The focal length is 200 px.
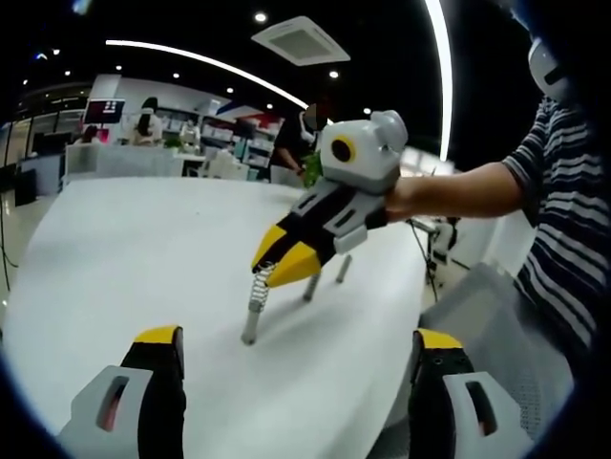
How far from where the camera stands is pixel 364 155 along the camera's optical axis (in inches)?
6.37

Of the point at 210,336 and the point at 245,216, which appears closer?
the point at 210,336

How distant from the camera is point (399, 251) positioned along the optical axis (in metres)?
0.73

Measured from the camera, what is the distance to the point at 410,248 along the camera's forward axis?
2.831ft

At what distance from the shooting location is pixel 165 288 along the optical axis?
0.746 feet

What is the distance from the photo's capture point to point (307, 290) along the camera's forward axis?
0.30 metres

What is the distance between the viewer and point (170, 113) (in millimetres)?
3195

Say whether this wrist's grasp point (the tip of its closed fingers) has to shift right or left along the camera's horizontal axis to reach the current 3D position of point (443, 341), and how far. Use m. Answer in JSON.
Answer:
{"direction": "right", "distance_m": 0.071}

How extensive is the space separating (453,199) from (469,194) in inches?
1.18

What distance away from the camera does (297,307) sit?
28.6cm

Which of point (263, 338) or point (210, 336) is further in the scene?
point (263, 338)

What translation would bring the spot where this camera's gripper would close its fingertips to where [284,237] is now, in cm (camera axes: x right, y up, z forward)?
(-2.0, 5.8, 7.5)

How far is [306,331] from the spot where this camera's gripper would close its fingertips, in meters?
0.14

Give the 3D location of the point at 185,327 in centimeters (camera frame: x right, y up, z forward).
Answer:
(-13.1, -10.2, 18.6)

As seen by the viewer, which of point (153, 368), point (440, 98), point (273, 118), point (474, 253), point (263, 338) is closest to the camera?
point (153, 368)

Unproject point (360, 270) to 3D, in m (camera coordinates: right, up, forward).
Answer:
(0.142, -0.079, 0.472)

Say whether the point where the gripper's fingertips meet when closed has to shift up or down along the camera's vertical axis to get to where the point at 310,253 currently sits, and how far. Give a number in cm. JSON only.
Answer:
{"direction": "up", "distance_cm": 4.5}

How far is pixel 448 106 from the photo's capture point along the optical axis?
7.192 ft

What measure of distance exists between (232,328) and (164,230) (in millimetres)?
294

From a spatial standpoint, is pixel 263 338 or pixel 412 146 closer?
pixel 263 338

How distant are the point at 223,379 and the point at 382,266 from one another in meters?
0.50

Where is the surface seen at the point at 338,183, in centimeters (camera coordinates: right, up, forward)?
(4.0, 5.9, 21.4)

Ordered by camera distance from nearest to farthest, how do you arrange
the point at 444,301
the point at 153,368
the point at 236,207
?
the point at 153,368
the point at 444,301
the point at 236,207

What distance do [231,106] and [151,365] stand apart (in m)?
5.63

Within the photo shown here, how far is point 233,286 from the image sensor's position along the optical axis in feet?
0.94

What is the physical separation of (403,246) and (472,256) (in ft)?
14.98

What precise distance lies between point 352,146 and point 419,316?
13.91 inches
